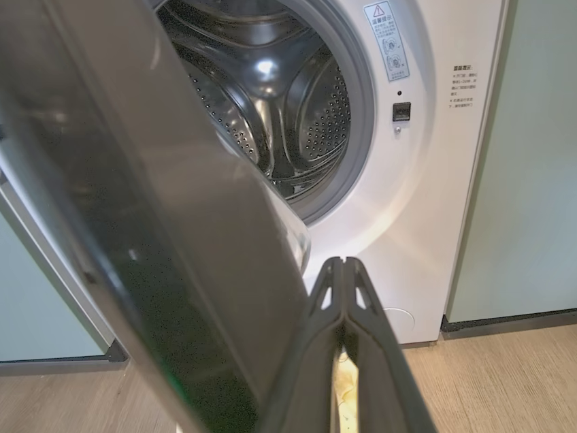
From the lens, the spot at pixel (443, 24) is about 321 mm away.
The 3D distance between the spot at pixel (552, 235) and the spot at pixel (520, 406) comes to 314 mm.
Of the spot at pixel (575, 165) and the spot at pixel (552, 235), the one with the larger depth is the spot at pixel (552, 235).
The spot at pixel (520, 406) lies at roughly 518 mm from the camera.
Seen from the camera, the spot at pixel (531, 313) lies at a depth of 575 mm.
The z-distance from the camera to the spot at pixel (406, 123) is 402 mm.
